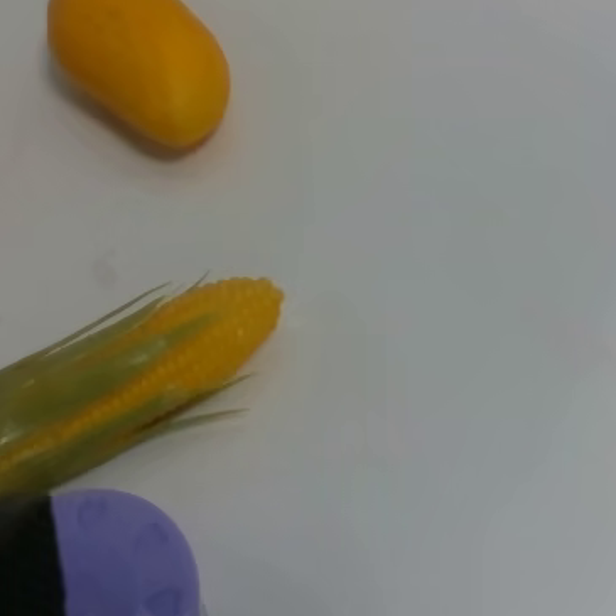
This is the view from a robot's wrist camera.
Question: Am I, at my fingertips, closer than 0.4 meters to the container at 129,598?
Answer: yes

